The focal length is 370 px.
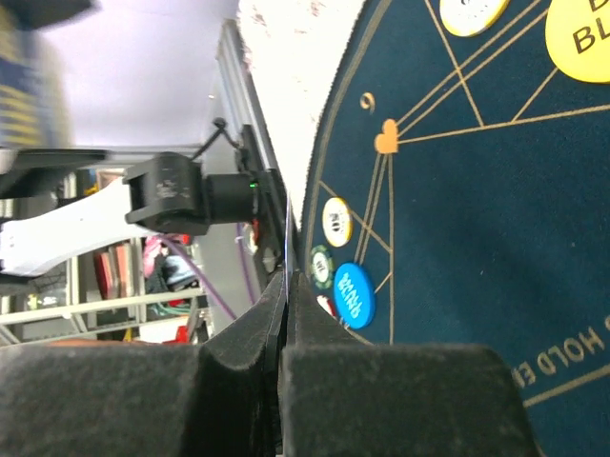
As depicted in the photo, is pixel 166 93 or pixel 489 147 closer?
pixel 489 147

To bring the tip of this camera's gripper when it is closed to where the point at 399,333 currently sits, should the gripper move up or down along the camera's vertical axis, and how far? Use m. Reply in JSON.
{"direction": "down", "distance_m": 0.049}

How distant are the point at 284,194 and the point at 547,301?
12.26 inches

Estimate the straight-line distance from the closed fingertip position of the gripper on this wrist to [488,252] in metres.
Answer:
0.10

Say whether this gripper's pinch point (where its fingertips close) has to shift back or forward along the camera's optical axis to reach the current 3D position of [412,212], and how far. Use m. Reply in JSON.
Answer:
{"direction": "forward", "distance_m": 0.079}

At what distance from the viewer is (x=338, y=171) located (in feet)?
0.99

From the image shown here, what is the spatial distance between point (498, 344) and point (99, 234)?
413 millimetres

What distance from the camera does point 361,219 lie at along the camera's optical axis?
0.910 feet

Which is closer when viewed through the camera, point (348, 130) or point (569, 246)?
point (569, 246)

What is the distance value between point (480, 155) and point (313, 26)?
22.2 cm

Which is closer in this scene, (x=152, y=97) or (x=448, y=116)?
(x=448, y=116)

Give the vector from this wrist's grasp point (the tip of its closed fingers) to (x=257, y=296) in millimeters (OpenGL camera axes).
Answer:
(-65, -73, -382)

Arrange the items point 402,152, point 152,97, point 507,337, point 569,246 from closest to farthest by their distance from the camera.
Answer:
point 569,246
point 507,337
point 402,152
point 152,97

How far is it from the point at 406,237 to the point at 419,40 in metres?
0.12

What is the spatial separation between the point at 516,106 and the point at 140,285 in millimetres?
2130

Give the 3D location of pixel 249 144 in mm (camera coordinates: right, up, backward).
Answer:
(-77, 114, -489)

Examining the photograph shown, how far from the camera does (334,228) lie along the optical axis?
0.31 m

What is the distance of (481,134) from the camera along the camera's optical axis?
179 mm

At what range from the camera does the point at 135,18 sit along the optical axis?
1.723ft

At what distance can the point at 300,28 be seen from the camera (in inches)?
13.78

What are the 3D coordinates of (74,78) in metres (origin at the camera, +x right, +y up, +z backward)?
(-0.364, 0.239, -0.577)

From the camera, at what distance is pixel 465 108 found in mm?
186

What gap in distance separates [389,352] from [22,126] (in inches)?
8.02

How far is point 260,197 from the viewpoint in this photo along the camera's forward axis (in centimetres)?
45.9

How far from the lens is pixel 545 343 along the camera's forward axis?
160 mm

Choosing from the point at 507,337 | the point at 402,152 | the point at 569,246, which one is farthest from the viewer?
the point at 402,152

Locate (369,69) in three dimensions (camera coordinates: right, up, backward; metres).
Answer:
(0.042, 0.110, -0.253)
